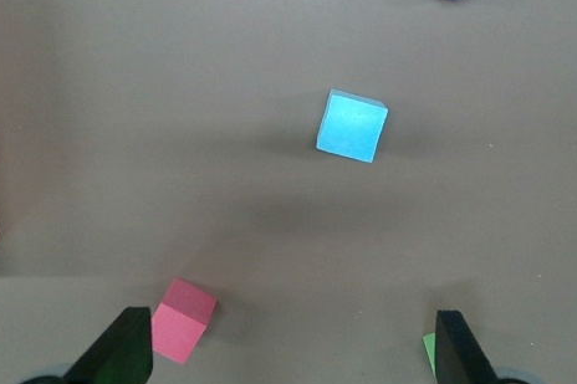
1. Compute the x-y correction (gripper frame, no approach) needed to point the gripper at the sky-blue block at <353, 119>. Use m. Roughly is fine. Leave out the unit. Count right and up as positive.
[0.04, 0.05]
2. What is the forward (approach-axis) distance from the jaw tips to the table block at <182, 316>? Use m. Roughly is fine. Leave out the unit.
0.37
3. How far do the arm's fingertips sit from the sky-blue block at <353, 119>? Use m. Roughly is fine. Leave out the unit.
0.35
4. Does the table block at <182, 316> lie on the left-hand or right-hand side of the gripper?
left
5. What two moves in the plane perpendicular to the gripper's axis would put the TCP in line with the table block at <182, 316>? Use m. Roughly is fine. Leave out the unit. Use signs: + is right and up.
[-0.15, -0.17]
